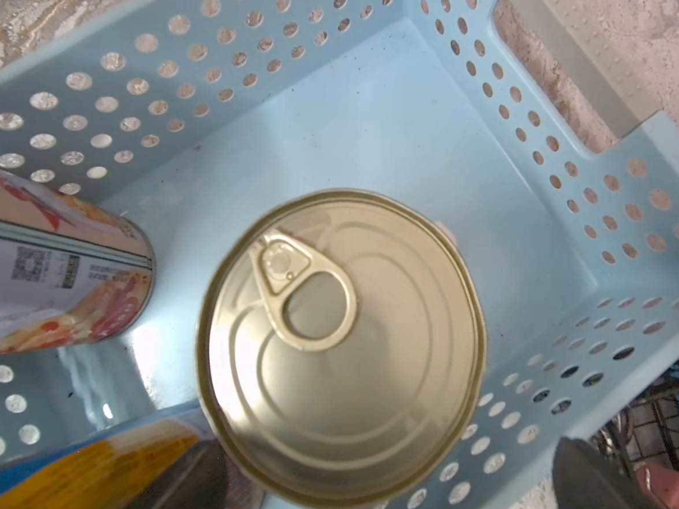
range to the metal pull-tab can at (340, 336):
0.099 metres.
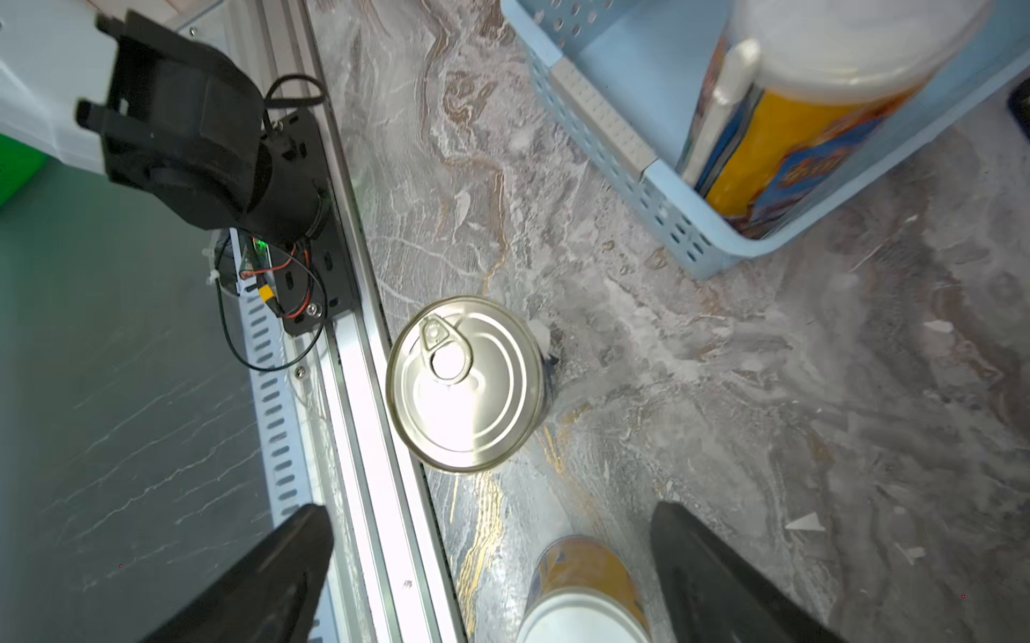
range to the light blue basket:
0.285 metres.
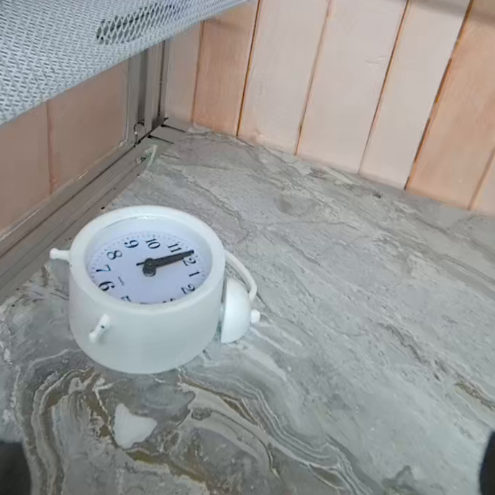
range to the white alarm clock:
0.258 metres.
